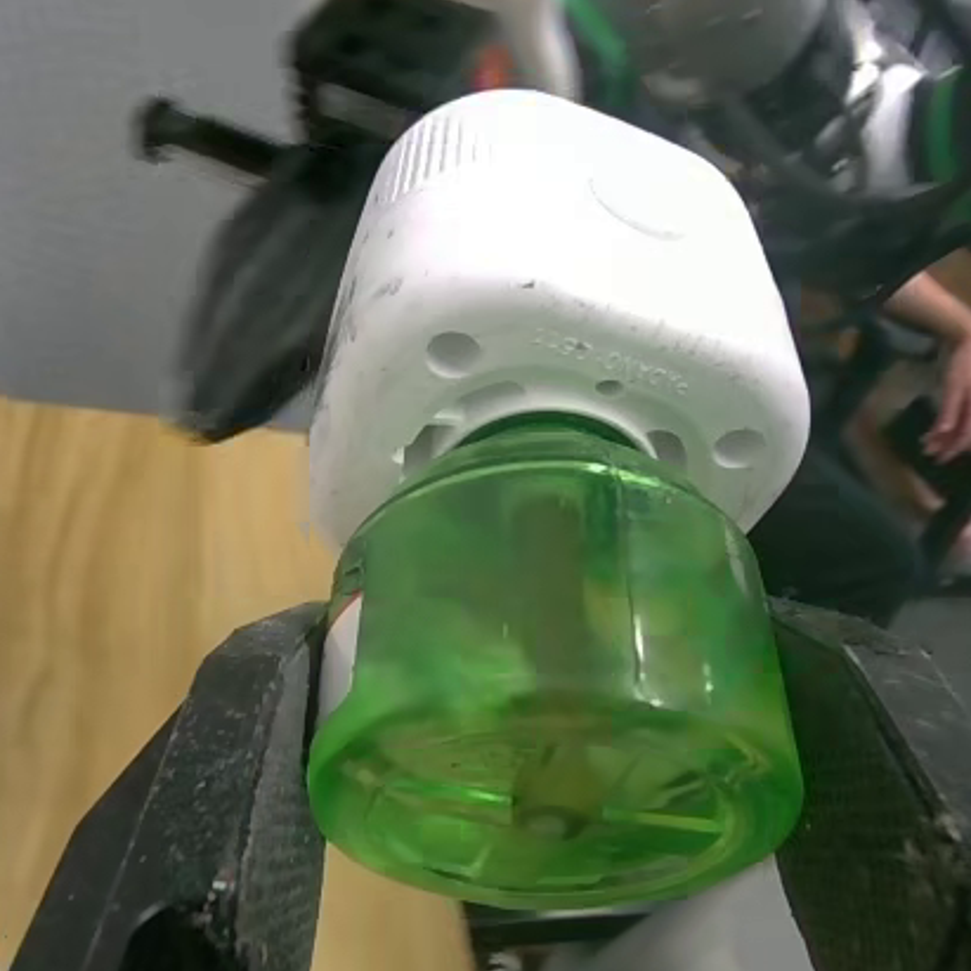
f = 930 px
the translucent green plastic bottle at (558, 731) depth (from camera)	70 millimeters.
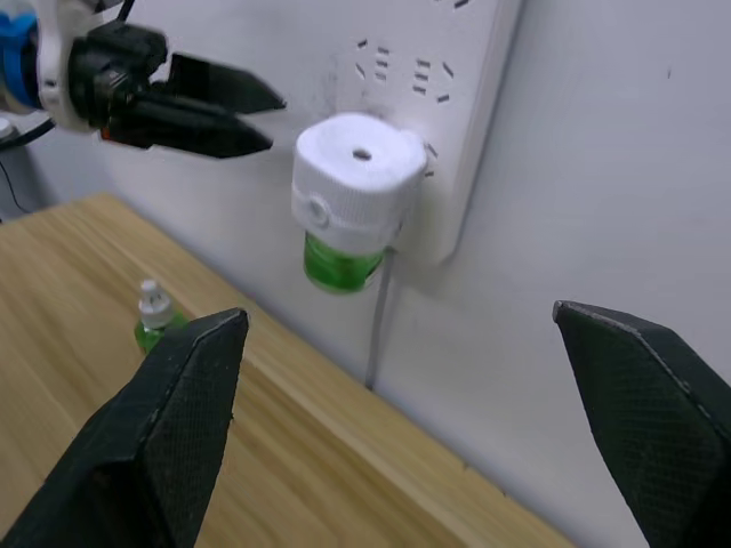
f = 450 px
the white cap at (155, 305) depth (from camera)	393 millimeters.
